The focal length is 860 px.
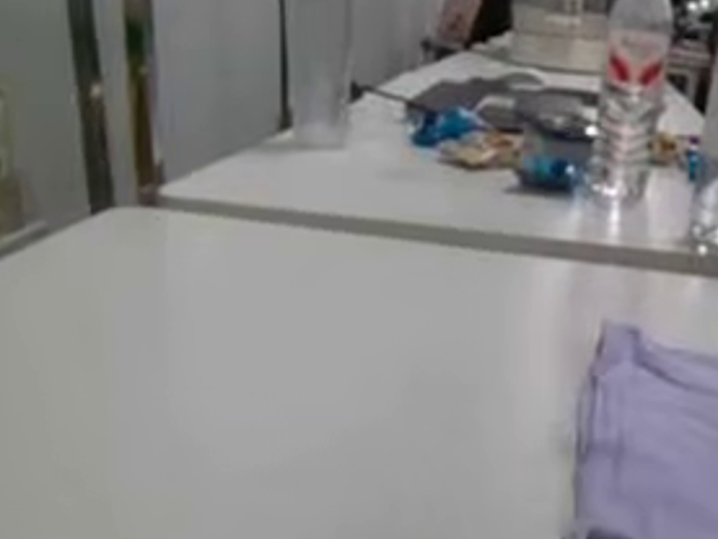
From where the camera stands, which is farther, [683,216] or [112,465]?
[683,216]

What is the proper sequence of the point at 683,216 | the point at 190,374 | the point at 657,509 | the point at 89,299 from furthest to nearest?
the point at 683,216 → the point at 89,299 → the point at 190,374 → the point at 657,509

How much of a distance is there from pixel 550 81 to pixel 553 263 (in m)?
1.419

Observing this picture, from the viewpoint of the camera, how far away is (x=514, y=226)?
69.2cm

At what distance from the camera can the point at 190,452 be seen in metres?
0.348

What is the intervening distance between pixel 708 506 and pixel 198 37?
8.021ft

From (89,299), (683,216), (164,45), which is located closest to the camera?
(89,299)

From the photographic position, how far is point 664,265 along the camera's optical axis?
2.117 ft

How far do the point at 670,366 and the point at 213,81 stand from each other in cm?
243.8

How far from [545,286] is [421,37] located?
4.935 m

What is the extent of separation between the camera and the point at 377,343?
0.454 meters

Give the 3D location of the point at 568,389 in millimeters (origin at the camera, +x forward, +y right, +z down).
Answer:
(408, 103, 59)

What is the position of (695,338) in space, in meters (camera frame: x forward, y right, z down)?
(0.475, 0.197, 0.039)

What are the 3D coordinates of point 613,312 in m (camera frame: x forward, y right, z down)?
(0.512, 0.157, 0.026)

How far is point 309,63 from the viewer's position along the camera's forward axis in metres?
0.953

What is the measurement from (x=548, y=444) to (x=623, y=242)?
34.4 centimetres

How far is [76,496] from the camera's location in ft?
1.045

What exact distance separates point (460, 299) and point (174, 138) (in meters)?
2.094

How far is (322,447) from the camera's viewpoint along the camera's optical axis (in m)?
0.354

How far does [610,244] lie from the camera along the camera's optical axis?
65.6 centimetres

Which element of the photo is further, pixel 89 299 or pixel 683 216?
pixel 683 216

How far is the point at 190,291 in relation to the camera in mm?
518
